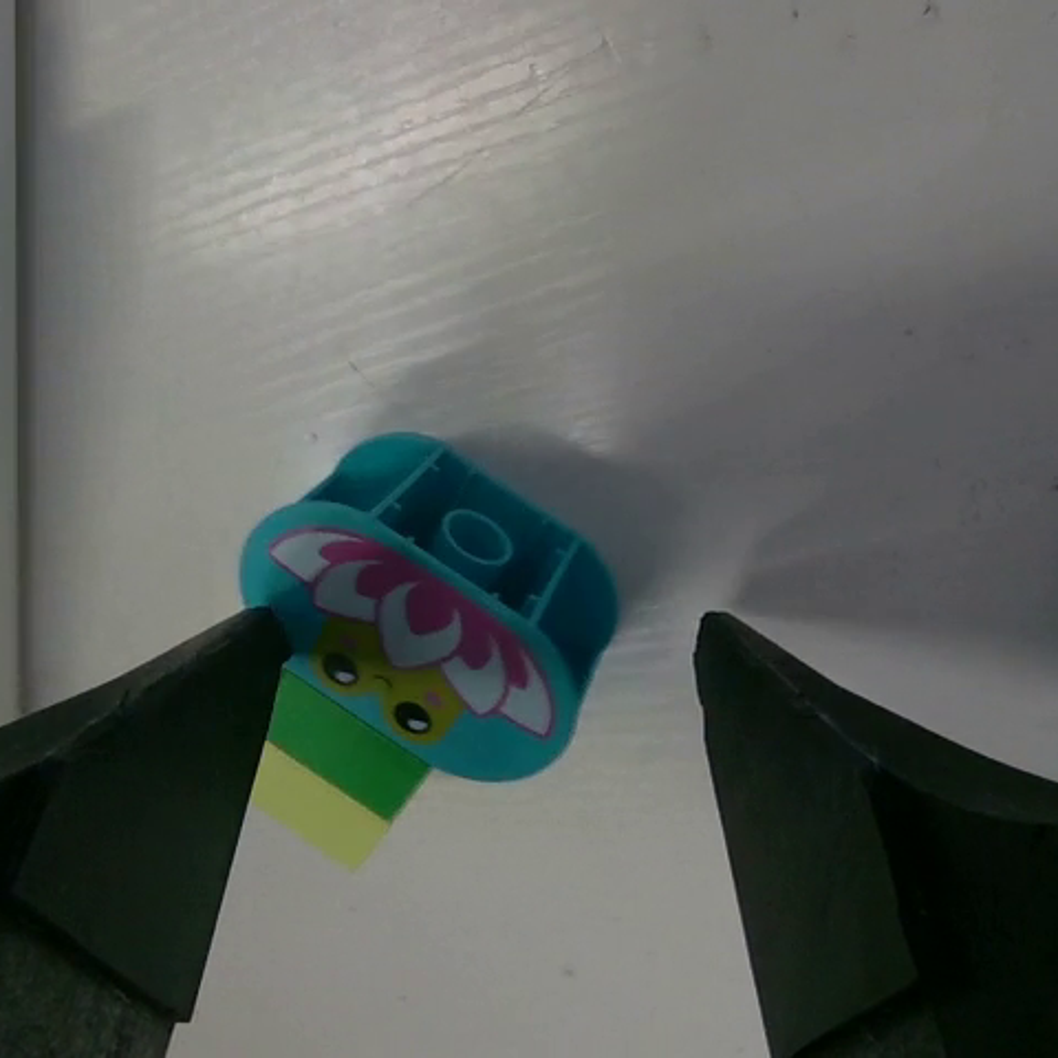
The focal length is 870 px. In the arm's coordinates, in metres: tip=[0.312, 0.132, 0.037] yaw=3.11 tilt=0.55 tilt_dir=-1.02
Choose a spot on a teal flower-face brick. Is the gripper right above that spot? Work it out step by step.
Teal flower-face brick: pixel (430, 642)
Where the gripper would land: (484, 631)
Gap right in the picture ≈ -0.005 m
Gap up in the picture ≈ 0.003 m
Picture right, in the arm's axes = (cos(yaw), sin(yaw)) = (cos(3.11), sin(3.11)) = (-1.000, 0.032)
Picture up, in the arm's axes = (-sin(yaw), cos(yaw)) = (-0.032, -1.000)
Move = gap right × picture right + gap up × picture up = -0.005 × (-1.000, 0.032) + 0.003 × (-0.032, -1.000) = (0.005, -0.003) m
Target = tip + move = (0.312, 0.132) + (0.005, -0.003) = (0.317, 0.129) m
Distance to move = √(0.005² + (-0.003)²) = 0.006 m
Lined up (within 0.02 m)? 0.006 < 0.02, so yes
